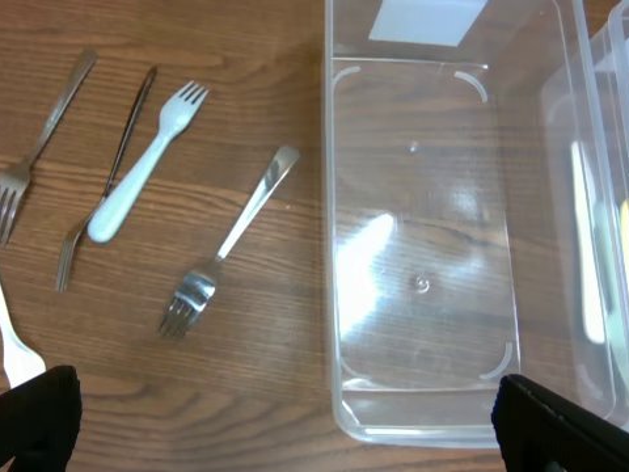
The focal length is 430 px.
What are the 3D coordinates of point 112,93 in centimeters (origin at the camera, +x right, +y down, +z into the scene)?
(-17.5, -12.3, 35.6)

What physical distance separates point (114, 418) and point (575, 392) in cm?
36.4

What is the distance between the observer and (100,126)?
0.349 m

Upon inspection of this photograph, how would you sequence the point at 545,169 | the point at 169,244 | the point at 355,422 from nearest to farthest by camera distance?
the point at 355,422 < the point at 169,244 < the point at 545,169

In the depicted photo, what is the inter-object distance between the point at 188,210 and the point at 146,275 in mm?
62

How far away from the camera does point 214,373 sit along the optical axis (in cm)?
32.1

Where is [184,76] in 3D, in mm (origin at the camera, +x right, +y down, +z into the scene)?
(-115, -140, 368)

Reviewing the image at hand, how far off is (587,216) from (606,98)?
11.9 cm

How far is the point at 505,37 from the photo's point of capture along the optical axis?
37.1 centimetres

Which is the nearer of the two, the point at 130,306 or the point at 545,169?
the point at 130,306

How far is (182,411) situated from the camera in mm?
313

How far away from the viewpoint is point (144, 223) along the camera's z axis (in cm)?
33.7

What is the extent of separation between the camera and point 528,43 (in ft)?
1.184

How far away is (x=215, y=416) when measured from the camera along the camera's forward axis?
31.5 cm

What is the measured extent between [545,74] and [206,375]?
357mm

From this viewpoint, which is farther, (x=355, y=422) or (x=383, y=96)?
(x=383, y=96)

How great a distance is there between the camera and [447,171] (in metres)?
0.382

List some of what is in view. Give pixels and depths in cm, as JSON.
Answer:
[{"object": "white plastic fork", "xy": [0, 308], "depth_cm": 30.6}, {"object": "pale blue plastic fork", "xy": [143, 165], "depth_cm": 34.3}]
